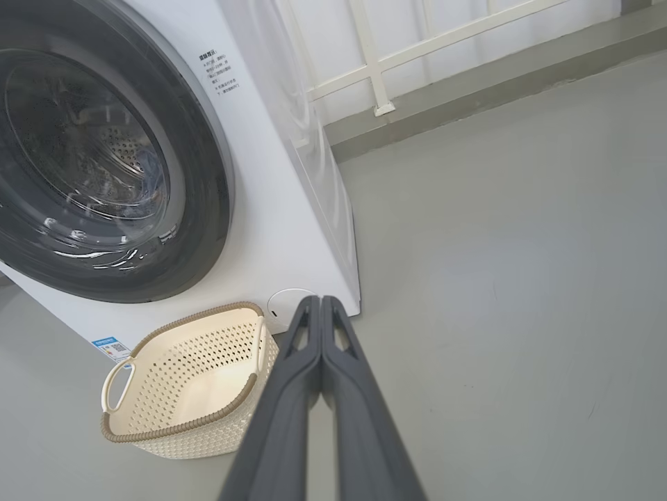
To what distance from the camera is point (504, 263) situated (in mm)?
618

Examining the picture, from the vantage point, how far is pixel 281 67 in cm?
52.8

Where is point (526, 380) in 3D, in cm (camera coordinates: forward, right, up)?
(45.4, 25.0, -16.8)

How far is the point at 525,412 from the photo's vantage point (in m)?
0.425

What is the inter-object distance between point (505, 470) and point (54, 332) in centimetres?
124.1

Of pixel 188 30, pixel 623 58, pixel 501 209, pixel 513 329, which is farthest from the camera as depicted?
pixel 623 58

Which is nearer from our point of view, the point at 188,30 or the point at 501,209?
the point at 188,30

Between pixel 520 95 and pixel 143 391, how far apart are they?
51.44 inches

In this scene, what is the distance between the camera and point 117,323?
63.2cm

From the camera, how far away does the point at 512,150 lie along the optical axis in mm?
893

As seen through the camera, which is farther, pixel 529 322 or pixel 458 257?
pixel 458 257

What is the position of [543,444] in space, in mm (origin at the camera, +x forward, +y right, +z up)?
(392, 237, -220)

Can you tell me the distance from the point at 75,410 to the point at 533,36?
1.721 m

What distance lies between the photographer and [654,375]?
0.407 meters

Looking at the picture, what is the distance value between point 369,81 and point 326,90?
0.157 m

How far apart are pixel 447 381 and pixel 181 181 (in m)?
0.450

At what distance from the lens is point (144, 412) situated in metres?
0.557

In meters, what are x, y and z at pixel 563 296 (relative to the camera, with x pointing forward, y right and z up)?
(0.529, 0.344, -0.069)

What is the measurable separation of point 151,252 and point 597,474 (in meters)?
0.610

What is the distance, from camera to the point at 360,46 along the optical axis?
1087 mm

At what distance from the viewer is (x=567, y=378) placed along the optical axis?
0.439 metres

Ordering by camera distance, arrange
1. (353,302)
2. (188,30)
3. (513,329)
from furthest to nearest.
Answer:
1. (353,302)
2. (513,329)
3. (188,30)

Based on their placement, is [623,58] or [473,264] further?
[623,58]
